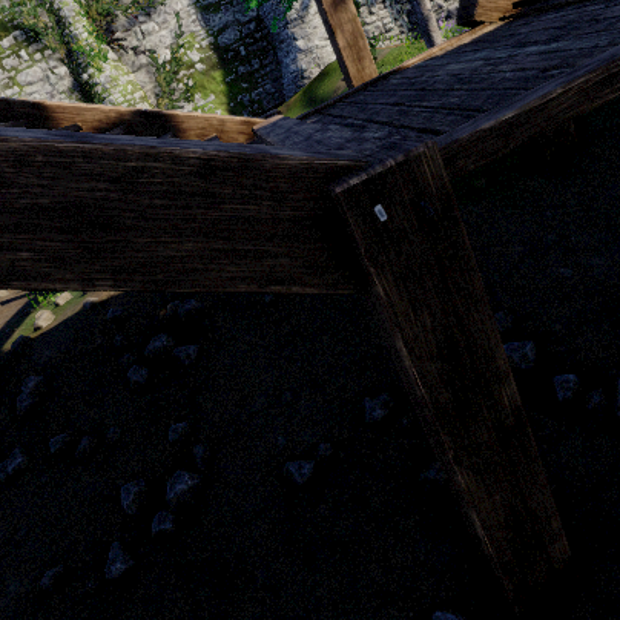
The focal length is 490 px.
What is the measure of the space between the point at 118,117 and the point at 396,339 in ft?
11.4

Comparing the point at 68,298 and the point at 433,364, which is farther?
the point at 68,298

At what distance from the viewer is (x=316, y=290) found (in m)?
1.88

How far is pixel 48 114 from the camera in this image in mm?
3976

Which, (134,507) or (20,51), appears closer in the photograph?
(134,507)

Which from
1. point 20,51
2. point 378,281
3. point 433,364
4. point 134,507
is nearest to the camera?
point 378,281

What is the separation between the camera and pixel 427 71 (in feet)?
12.6

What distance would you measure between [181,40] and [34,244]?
88.2 ft

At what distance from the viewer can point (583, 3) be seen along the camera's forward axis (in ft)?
11.3

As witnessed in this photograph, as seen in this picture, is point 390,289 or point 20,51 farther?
point 20,51

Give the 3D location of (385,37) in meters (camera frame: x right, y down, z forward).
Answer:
(3.55, -12.81, 22.28)

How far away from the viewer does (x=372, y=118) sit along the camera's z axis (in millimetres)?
3221

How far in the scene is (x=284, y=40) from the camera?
22.6m

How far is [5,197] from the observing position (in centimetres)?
150

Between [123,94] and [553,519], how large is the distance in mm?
26390

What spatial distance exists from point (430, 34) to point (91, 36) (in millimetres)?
21226

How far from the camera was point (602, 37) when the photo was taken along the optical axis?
248 centimetres

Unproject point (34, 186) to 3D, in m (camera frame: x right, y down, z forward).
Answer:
(-0.89, -0.40, 1.51)

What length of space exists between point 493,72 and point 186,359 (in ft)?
13.0

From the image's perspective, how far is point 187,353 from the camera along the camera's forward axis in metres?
5.33

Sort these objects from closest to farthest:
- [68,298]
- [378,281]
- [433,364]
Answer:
[378,281] < [433,364] < [68,298]

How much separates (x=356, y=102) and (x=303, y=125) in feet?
3.73

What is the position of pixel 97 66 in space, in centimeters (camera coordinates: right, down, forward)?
(-1048, -1202, 2280)
